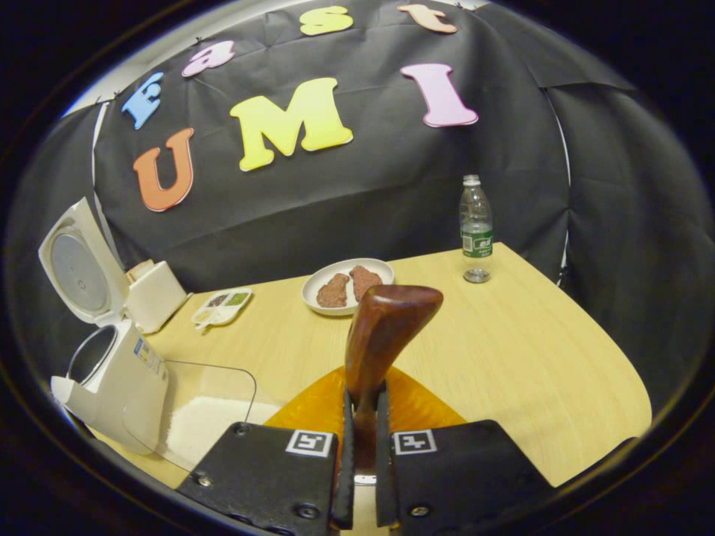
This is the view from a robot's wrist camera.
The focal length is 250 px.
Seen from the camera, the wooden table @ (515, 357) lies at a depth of 24.4 centimetres.
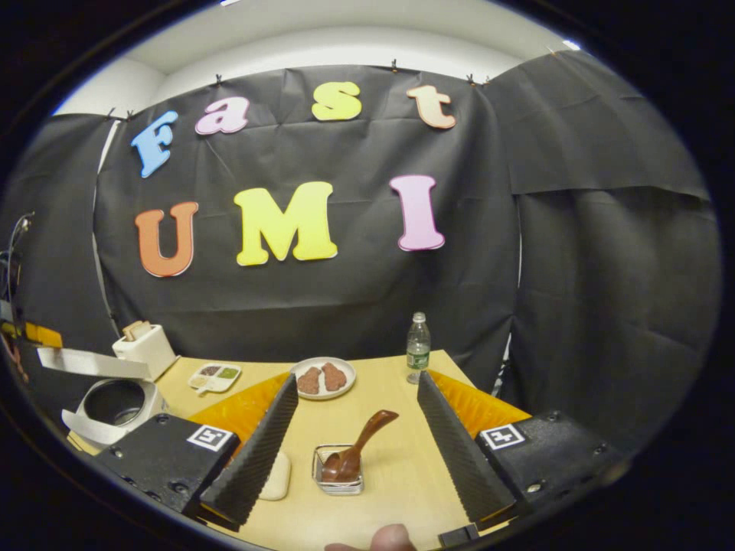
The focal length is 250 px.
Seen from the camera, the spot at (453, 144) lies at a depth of 84.5 centimetres.
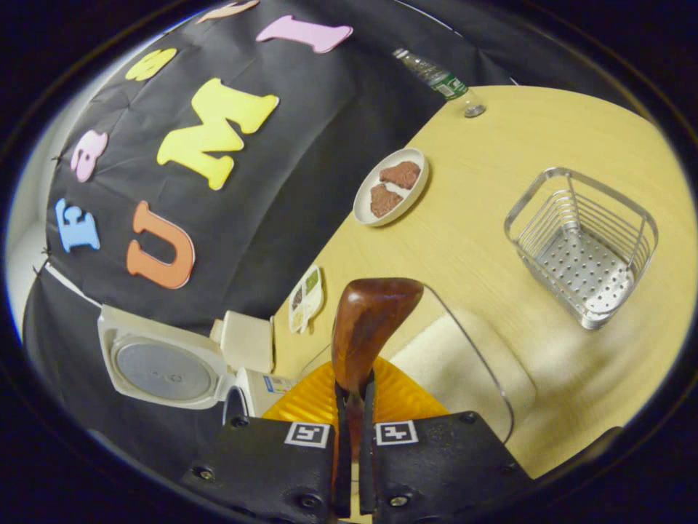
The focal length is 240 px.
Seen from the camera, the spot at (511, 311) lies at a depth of 18.7 centimetres.
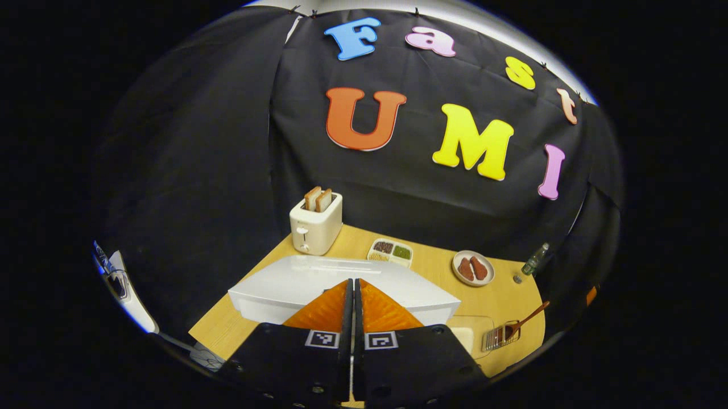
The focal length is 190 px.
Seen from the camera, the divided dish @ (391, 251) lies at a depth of 60.2 centimetres.
